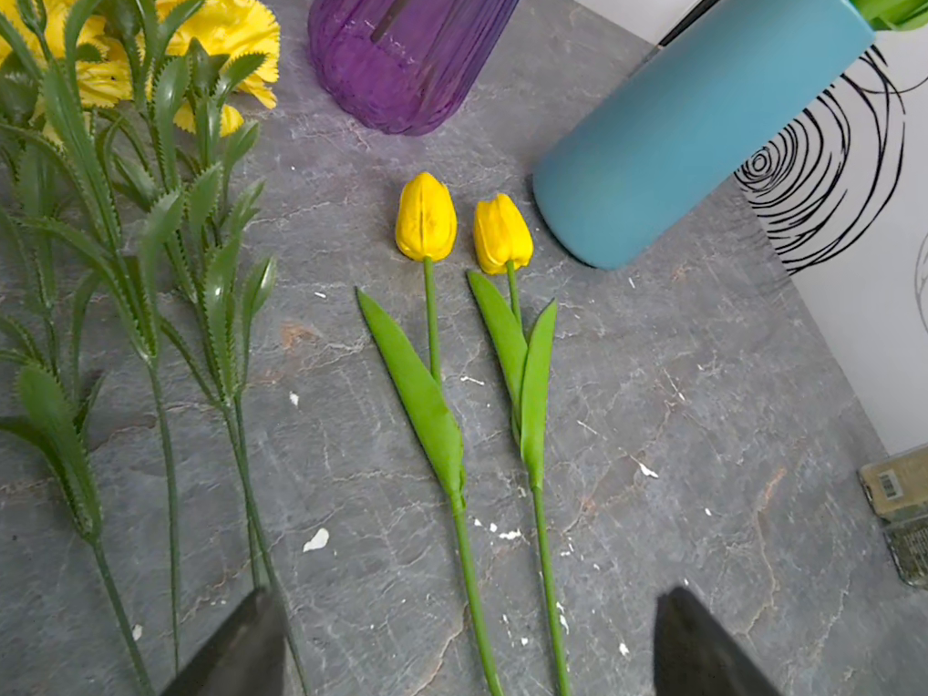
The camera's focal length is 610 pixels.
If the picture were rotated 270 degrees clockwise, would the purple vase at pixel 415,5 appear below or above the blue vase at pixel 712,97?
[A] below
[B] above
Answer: [A]
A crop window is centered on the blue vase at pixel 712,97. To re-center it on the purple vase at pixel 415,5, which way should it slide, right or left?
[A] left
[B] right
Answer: [A]
